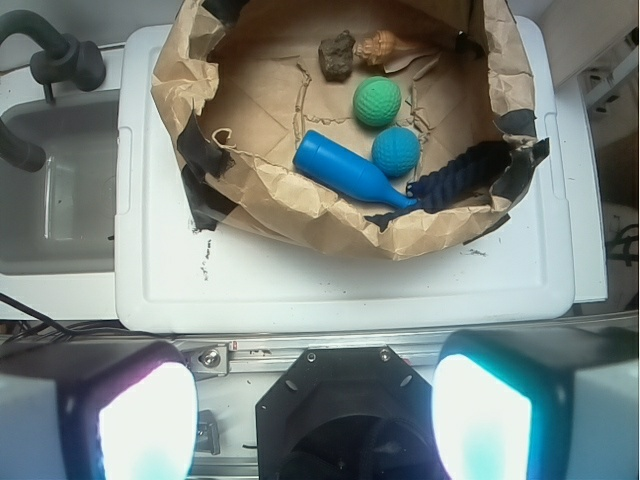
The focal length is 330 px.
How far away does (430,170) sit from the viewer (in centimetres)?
28.8

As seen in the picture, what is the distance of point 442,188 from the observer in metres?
0.264

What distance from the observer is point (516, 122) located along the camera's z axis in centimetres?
18.6

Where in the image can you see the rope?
[462, 171]

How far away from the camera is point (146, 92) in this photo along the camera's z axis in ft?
0.956

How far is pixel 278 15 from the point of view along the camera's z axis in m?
0.279

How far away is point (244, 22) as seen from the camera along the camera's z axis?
0.279 m

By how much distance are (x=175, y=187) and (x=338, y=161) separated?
0.143m

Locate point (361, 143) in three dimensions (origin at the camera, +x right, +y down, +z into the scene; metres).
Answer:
(0.051, -0.089, 0.290)

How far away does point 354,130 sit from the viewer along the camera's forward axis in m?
0.290

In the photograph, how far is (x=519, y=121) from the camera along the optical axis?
18.5cm

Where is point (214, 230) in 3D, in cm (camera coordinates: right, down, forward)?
(-7.7, -1.2, 28.3)

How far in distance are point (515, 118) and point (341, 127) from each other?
14.2 centimetres
